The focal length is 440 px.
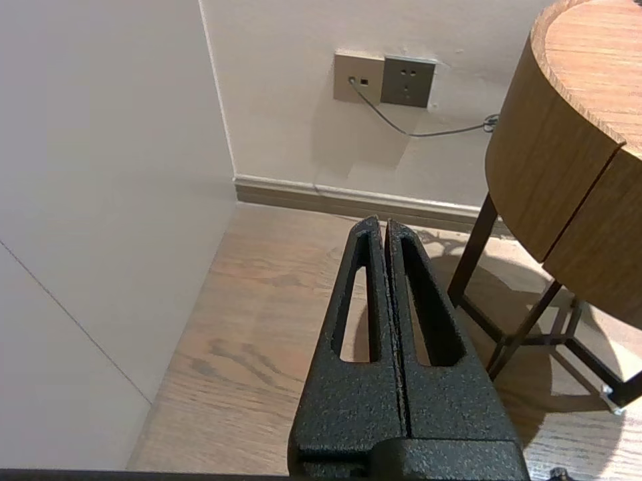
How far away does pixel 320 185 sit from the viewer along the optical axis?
3.181 ft

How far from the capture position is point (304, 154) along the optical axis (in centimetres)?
91.0

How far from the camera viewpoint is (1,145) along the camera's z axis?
1.351 feet

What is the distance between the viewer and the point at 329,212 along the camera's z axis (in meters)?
1.018

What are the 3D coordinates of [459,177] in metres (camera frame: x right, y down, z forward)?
(0.281, -0.129, 0.870)

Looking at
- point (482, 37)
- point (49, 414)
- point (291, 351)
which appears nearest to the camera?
point (49, 414)

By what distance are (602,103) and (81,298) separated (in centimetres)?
59.4

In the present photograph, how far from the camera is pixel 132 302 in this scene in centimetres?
66.4

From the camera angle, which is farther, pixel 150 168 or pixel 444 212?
pixel 444 212

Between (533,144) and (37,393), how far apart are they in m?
0.580

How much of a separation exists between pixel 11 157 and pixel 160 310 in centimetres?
38.5

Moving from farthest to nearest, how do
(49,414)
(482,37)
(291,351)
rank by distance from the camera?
(291,351), (482,37), (49,414)

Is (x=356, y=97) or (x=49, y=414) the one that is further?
(x=356, y=97)

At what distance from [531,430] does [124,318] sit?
67.9cm

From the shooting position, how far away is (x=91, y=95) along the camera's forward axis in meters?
0.515

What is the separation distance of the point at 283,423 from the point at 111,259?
1.258 ft

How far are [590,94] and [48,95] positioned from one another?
1.673 ft

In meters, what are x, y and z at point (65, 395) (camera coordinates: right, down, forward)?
(-0.311, 0.189, 0.542)

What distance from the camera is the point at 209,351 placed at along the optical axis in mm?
820

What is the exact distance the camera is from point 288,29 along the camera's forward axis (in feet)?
2.337

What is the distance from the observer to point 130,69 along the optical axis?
0.573 meters

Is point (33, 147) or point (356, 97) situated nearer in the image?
point (33, 147)

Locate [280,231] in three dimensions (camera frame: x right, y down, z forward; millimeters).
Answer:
(-90, -20, 995)
